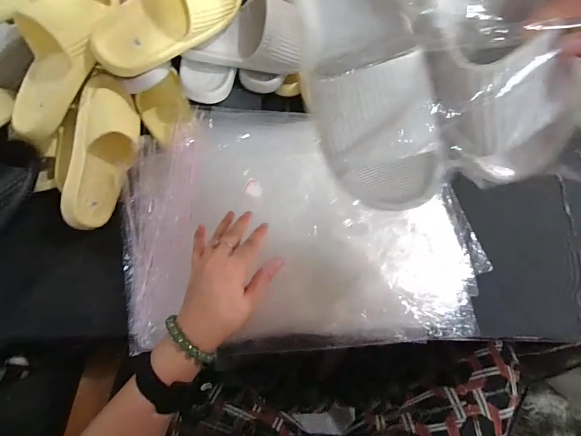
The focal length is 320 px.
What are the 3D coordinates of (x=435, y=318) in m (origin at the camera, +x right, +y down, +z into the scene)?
(0.193, 0.134, 0.419)

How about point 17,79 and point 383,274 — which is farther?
point 17,79

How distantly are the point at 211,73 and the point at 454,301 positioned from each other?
521 millimetres

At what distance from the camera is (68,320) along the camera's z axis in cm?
67.2

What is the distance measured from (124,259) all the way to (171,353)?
194 millimetres

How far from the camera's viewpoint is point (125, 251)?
484 millimetres

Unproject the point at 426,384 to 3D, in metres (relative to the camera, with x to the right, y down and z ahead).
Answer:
(0.237, 0.290, 0.550)

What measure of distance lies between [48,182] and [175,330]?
0.381 meters

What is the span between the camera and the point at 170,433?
1.777ft

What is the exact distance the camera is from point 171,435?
1.773ft

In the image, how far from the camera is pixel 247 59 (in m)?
0.562

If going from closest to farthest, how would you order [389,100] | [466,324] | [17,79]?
[389,100]
[466,324]
[17,79]

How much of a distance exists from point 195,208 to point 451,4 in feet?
1.299

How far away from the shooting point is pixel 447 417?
507 millimetres

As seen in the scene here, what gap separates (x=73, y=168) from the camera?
481 millimetres

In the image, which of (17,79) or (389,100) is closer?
(389,100)

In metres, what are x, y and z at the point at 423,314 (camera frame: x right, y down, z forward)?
(0.177, 0.129, 0.420)

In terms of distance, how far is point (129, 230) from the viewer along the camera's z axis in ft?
1.612

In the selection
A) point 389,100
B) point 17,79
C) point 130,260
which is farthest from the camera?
point 17,79

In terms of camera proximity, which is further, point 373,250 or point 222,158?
point 222,158

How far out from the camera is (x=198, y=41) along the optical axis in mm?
519

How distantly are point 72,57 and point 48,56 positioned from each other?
0.048m

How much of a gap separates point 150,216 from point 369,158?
35.5 centimetres
